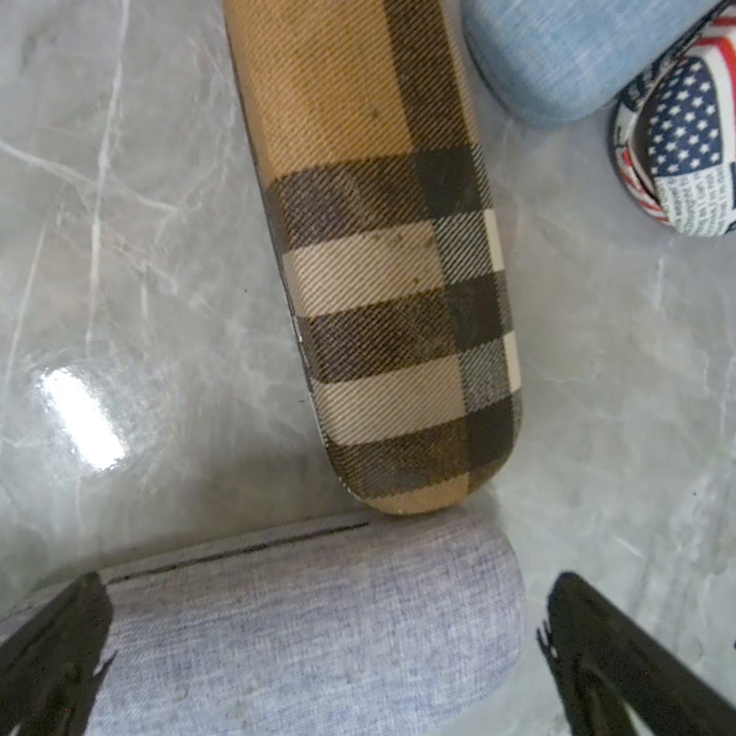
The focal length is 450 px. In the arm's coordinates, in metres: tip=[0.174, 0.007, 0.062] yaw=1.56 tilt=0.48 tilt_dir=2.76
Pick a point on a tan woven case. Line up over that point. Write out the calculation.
Tan woven case: pixel (348, 65)
Spot straight below the gripper: (299, 519)
Gap right in the picture ~ 0.009 m
Gap up in the picture ~ 0.113 m
Picture right, in the arm's axes = (cos(yaw), sin(yaw)) = (cos(1.56), sin(1.56)) = (0.011, 1.000)
Picture up, in the arm's axes = (-sin(yaw), cos(yaw)) = (-1.000, 0.011)
Move = gap right * picture right + gap up * picture up = 0.009 * (0.011, 1.000) + 0.113 * (-1.000, 0.011) = (-0.113, 0.010) m
New position = tip + move = (0.174, 0.007) + (-0.113, 0.010) = (0.061, 0.017) m
Distance to move = sqrt((-0.113)**2 + 0.010**2) = 0.113 m
Lined up to begin with (within 0.02 m)? 0.113 >= 0.02, so no
